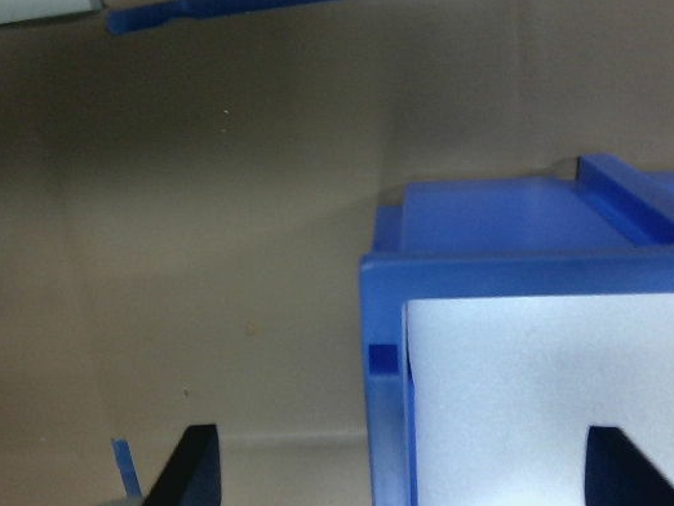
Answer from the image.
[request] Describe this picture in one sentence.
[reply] A blue plastic object with a white panel sits on a tan surface, with two dark gripper fingers showing at the bottom of the view.
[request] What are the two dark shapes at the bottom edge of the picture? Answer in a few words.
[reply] The gripper's fingers
[request] Looking at this photo, what's the depth of the surface at (651,71)? No need to be exact.
[reply] Approx. 26 centimeters
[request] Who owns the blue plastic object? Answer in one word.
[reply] Unknown
